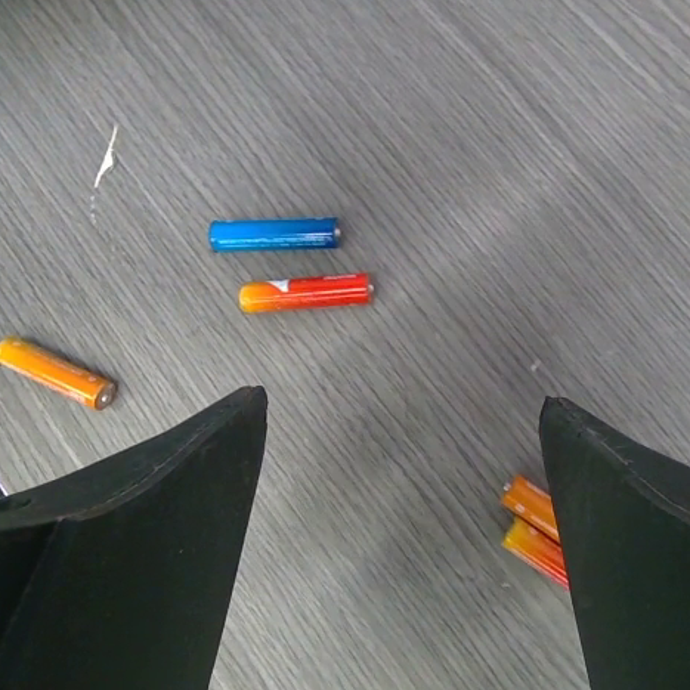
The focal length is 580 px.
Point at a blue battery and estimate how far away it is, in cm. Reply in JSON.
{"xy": [296, 234], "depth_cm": 18.8}
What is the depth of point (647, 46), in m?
0.189
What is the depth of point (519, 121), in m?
0.191
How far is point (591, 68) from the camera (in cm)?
19.0
